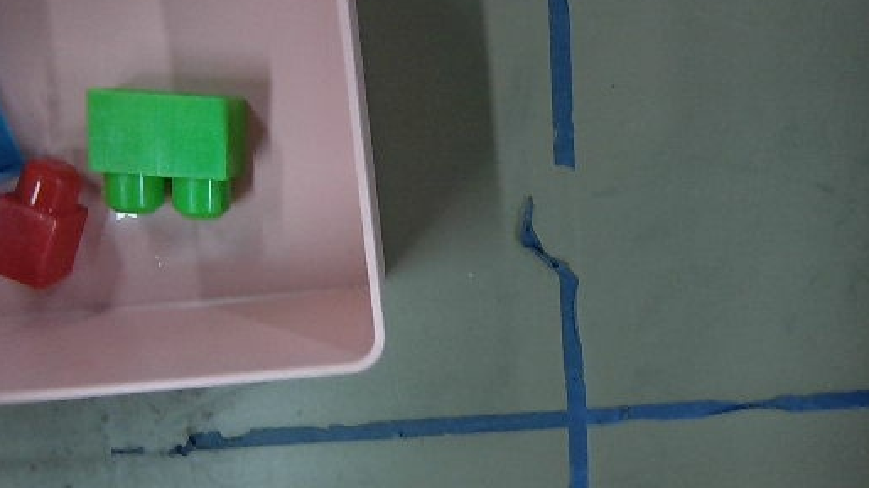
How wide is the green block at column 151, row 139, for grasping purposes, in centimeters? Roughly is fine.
The real-world width of the green block at column 151, row 139 is close to 7cm.

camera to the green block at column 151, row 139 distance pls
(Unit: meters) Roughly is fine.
The depth of the green block at column 151, row 139 is 0.36m.

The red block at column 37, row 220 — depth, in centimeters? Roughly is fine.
The distance between the lens and the red block at column 37, row 220 is 37cm.

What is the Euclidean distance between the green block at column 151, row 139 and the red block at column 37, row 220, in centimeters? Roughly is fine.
The real-world distance between the green block at column 151, row 139 and the red block at column 37, row 220 is approximately 7cm.

